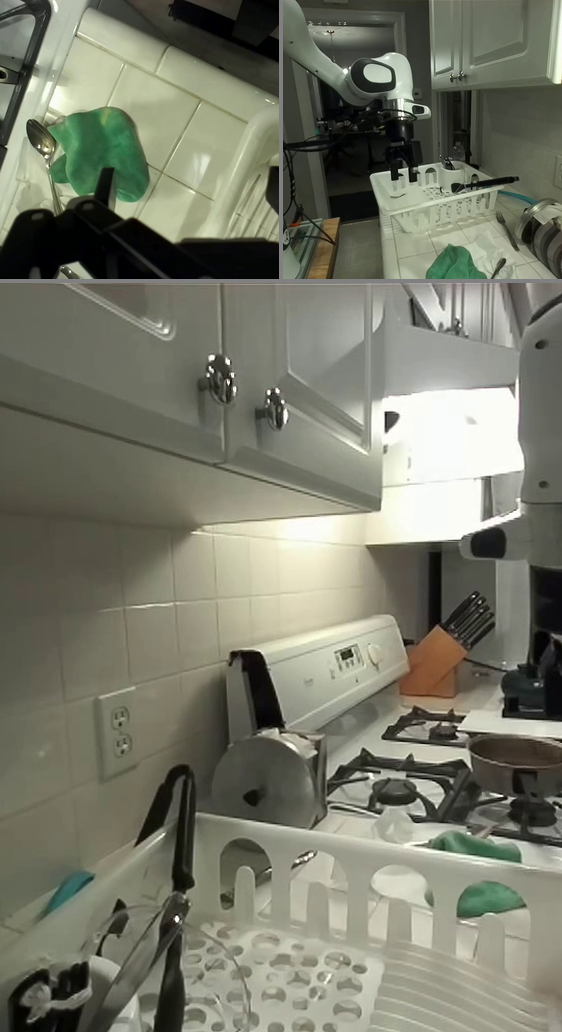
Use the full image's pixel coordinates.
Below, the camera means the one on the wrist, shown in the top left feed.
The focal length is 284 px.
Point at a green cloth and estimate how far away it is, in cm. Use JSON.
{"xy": [107, 151], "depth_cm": 39.4}
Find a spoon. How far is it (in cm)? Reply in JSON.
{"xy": [41, 140], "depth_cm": 40.3}
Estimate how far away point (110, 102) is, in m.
0.390
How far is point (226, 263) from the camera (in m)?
0.087
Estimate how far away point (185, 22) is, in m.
1.122
